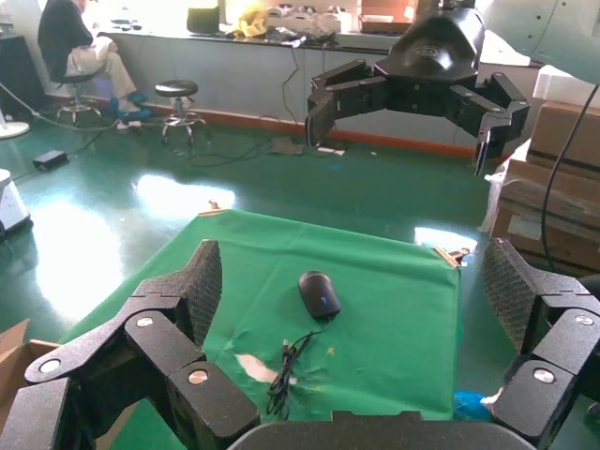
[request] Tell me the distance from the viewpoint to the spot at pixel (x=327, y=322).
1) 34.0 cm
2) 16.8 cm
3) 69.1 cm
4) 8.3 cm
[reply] 3
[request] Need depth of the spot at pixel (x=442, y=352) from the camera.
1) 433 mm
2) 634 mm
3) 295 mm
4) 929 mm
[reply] 2
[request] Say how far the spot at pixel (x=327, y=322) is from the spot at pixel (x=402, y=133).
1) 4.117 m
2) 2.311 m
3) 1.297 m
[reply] 2
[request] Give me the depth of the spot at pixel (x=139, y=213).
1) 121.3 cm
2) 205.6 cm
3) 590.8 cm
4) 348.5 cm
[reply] 2
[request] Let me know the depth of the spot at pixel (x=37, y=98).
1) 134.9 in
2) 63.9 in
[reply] 1
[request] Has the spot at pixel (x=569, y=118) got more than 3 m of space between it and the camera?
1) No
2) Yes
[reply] 1
